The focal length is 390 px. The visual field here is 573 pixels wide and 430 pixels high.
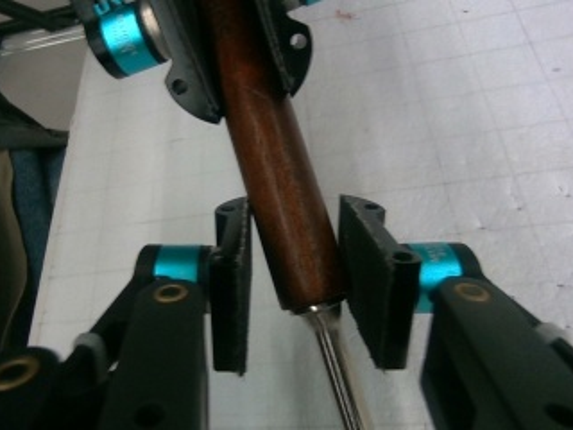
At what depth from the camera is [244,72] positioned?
3.74 inches

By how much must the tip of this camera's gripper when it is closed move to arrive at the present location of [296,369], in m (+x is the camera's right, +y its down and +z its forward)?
(0.003, 0.046, 0.019)

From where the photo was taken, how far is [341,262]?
0.281ft

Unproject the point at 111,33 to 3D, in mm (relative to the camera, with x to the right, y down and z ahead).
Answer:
(-41, -42, 87)

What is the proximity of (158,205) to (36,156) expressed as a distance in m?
0.173

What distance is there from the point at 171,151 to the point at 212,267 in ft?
0.398

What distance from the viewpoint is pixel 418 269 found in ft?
0.226

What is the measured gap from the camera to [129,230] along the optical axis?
0.538ft

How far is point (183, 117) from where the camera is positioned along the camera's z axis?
0.605 feet

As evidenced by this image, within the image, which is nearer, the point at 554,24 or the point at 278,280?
the point at 278,280

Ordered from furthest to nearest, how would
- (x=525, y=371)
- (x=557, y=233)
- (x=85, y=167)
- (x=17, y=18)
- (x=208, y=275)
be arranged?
(x=17, y=18) > (x=85, y=167) > (x=557, y=233) > (x=208, y=275) > (x=525, y=371)

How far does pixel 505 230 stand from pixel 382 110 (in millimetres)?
67

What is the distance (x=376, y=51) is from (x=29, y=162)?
0.243 m

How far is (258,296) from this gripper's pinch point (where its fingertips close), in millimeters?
41

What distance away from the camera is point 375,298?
2.94 inches

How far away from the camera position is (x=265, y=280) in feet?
0.475

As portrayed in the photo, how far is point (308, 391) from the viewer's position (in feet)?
0.422

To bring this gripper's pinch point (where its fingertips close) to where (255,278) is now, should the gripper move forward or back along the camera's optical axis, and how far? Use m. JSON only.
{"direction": "forward", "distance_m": 0.031}

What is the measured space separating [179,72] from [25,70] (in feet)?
4.828

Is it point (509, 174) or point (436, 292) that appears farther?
point (509, 174)

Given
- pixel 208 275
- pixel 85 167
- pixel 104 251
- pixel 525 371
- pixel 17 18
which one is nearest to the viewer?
pixel 525 371

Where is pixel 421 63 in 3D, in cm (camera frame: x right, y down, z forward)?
(5.9, -6.6, 17.5)

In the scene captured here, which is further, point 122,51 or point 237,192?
point 237,192

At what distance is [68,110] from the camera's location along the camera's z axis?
3.626 ft

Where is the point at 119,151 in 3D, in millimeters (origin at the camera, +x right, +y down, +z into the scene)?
(-81, -31, 183)

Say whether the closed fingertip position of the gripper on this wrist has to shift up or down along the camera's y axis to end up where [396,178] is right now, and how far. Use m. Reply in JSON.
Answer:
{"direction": "up", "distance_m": 0.020}
